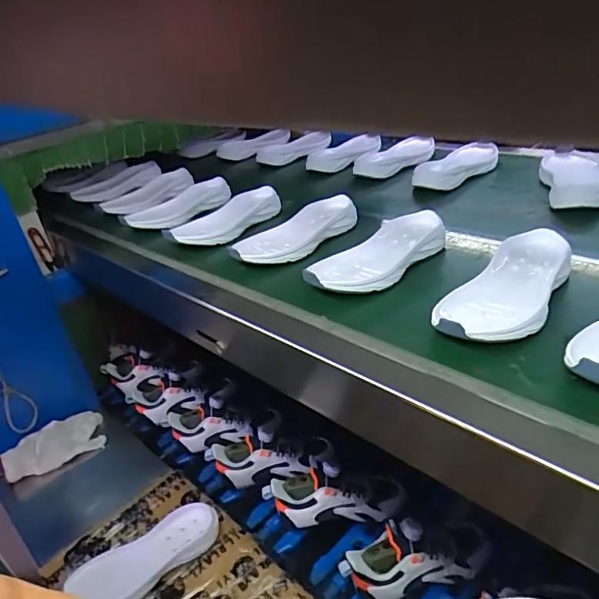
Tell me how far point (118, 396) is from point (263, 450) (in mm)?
445

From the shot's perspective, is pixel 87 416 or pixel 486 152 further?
pixel 87 416

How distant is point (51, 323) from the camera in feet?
3.25

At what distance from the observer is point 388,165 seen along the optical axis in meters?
0.90

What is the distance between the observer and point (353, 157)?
0.98 m

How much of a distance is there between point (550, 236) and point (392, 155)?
1.514 feet

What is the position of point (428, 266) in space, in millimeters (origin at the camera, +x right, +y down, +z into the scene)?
(160, -41, 615)

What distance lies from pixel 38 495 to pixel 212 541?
389mm

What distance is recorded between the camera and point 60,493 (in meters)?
0.91

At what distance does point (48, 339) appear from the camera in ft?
3.29

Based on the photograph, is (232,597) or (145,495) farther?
(145,495)

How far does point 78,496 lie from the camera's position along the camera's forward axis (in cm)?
90.4

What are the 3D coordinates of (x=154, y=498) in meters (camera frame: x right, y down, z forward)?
(-0.239, 0.328, 0.817)

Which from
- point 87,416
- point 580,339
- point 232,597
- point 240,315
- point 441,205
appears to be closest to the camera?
point 580,339

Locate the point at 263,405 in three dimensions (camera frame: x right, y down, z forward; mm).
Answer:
(-73, 214, 1006)

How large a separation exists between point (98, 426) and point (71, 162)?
0.51 metres

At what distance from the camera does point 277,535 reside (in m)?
0.77

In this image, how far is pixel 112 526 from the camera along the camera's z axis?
2.562ft

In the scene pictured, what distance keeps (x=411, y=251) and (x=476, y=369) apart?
20.0 cm

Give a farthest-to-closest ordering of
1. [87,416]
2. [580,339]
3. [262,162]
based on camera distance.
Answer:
[262,162] > [87,416] > [580,339]

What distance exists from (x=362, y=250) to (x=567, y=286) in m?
0.23

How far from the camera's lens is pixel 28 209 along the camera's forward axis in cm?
89.9

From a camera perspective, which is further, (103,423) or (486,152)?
(103,423)
